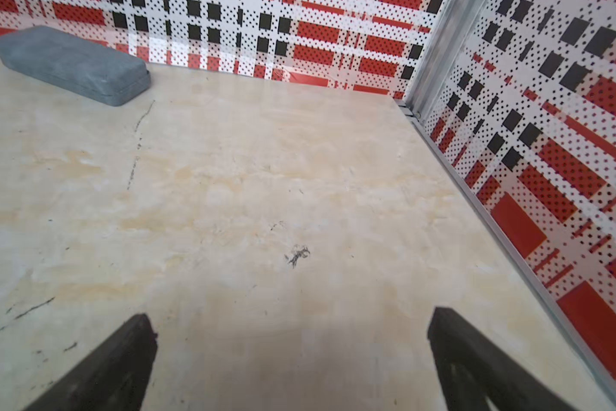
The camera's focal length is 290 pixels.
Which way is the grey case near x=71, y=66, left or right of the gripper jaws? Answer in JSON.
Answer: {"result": "left"}
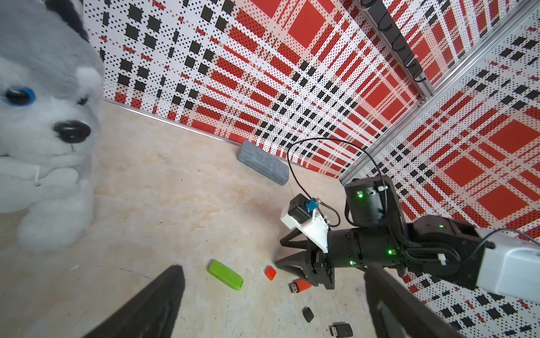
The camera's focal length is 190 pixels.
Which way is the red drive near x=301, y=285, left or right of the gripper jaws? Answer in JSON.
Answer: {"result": "right"}
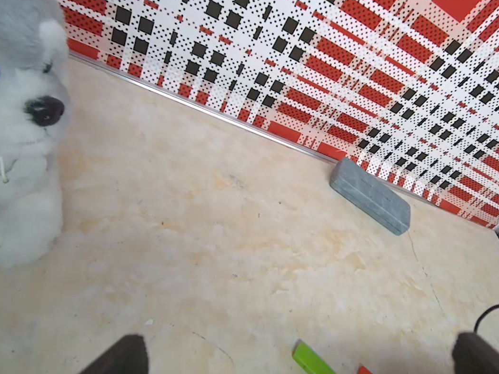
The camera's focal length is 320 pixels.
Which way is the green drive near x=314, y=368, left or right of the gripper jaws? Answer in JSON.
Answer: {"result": "right"}
